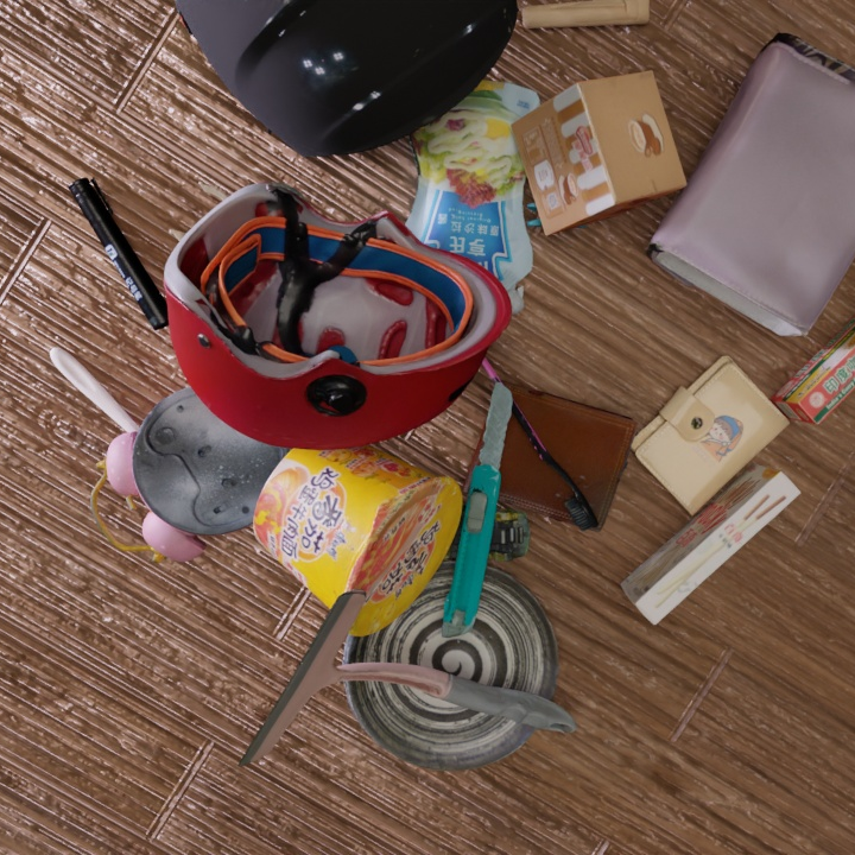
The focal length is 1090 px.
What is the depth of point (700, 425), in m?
0.900
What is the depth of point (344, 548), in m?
0.782
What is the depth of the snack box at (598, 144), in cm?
84.3
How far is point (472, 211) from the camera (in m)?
0.860
